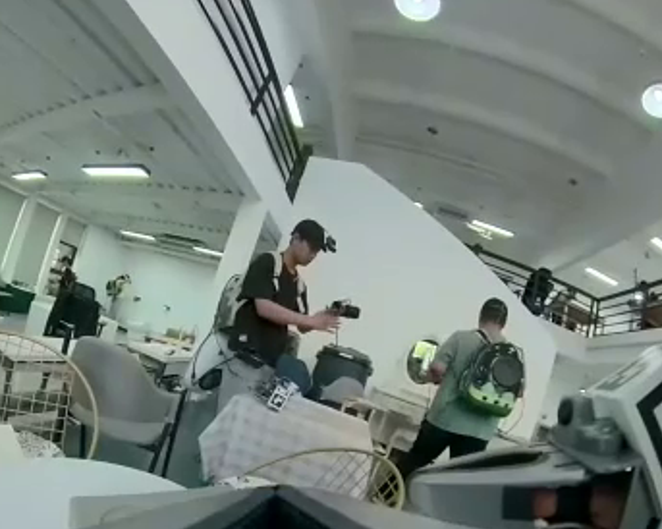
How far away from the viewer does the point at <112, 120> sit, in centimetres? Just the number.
255
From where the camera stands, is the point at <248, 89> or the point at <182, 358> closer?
point at <182, 358>
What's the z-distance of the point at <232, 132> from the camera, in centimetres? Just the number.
239
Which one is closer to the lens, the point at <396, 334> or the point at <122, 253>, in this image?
point at <396, 334>
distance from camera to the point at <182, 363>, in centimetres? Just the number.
242
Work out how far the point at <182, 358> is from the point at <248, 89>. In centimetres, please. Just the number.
272
